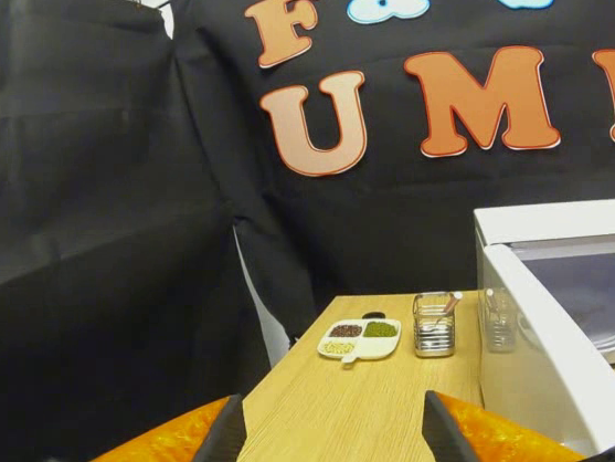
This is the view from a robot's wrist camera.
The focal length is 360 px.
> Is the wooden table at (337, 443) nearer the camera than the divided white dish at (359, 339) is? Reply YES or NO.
YES
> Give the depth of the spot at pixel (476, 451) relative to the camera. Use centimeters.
8.3cm
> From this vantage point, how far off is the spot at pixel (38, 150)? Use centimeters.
60.3cm
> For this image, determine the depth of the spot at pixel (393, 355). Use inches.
23.9in
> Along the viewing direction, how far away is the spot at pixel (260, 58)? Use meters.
0.959m
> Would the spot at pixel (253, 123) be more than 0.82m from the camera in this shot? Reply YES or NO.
YES
